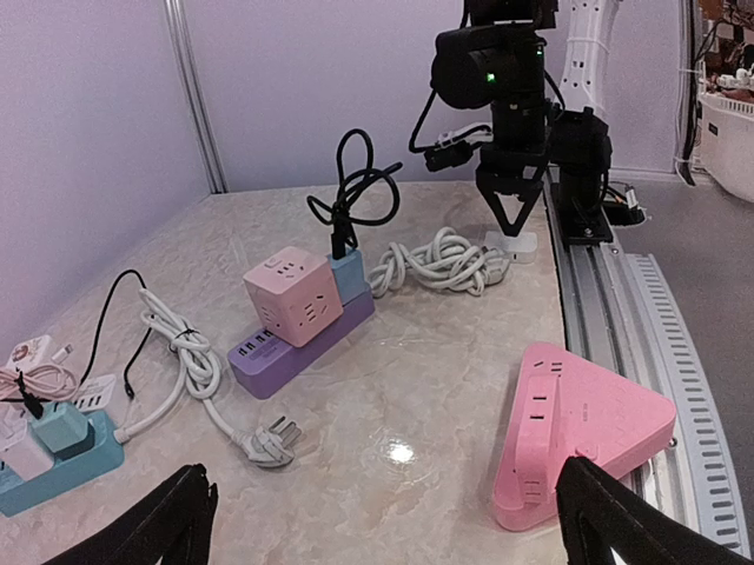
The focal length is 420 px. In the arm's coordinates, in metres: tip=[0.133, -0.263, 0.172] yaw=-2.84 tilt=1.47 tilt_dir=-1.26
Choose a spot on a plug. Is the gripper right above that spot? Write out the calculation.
Plug: pixel (268, 446)
Going straight down, the gripper lands: below the image
Offset right in the image ≈ -0.098 m
Offset up in the image ≈ 0.119 m
Image right, in the arm's axes = (cos(yaw), sin(yaw)) = (cos(-2.84), sin(-2.84)) = (-0.955, -0.297)
Image up, in the arm's axes = (-sin(yaw), cos(yaw)) = (0.297, -0.955)
Move = offset right × image right + offset up × image up = -0.098 × (-0.955, -0.297) + 0.119 × (0.297, -0.955) = (0.129, -0.085) m
New position = tip + move = (0.133, -0.263) + (0.129, -0.085) = (0.262, -0.348) m
Length of the move = √(0.129² + (-0.085)²) = 0.154 m
Lined up (within 0.02 m)? 0.154 ≥ 0.02, so no
